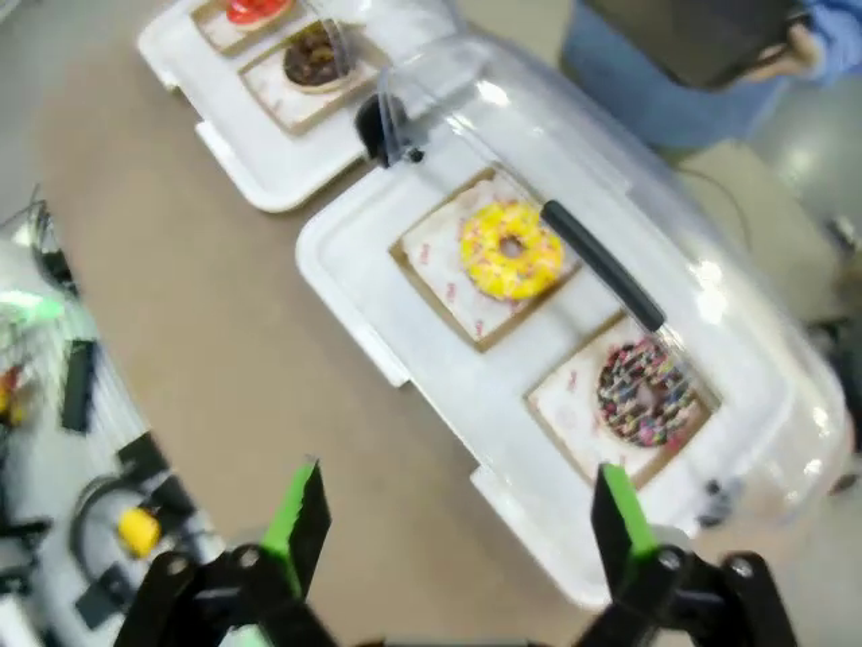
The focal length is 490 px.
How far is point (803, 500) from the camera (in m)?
0.233
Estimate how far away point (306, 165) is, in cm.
48.6
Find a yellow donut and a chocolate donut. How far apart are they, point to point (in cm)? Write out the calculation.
Yellow donut: pixel (513, 256), depth ≈ 44.5 cm
Chocolate donut: pixel (644, 394), depth ≈ 39.2 cm
Offset in the image plane ≈ 16.4 cm
Depth offset = 44.5 - 39.2 = 5.3 cm
Total distance = √(offset in the image plane² + depth offset²) = √(16.4² + 5.3²) = 17.2 cm
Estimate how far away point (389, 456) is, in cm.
43.6
